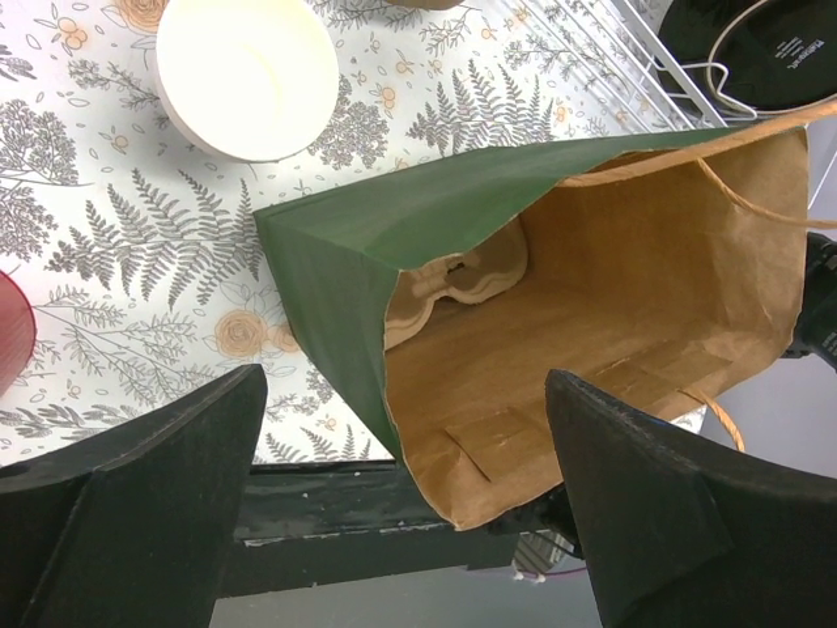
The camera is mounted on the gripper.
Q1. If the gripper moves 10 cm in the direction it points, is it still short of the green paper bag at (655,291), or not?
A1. Yes.

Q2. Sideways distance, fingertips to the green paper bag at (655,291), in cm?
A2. 16.2 cm right.

